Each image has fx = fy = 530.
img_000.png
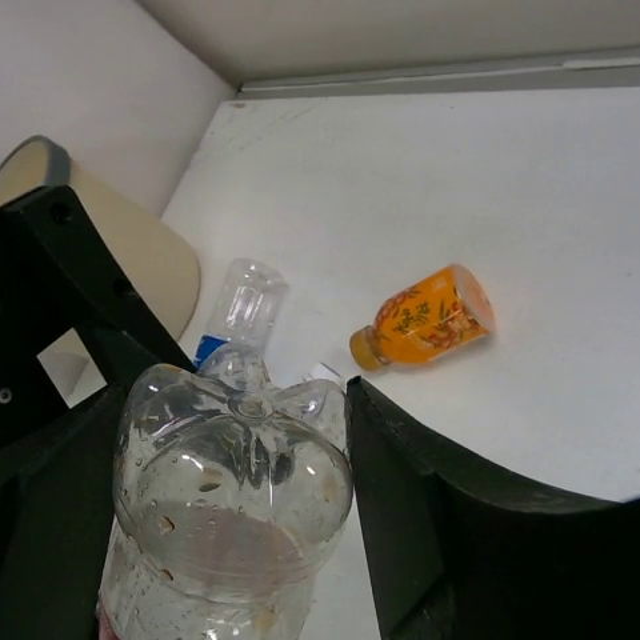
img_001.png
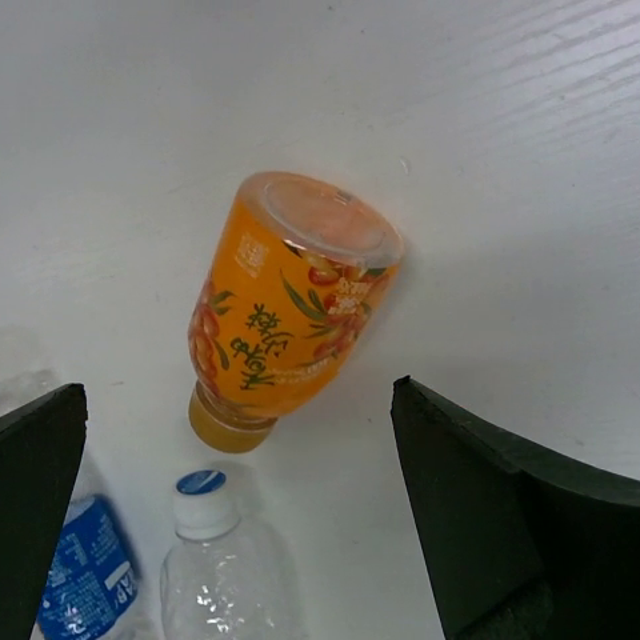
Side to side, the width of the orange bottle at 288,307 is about 59 millimeters.
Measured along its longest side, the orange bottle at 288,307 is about 122 millimeters.
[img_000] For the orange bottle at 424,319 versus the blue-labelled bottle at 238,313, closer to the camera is the orange bottle.
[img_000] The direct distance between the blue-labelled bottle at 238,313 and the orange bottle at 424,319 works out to 235 millimeters.
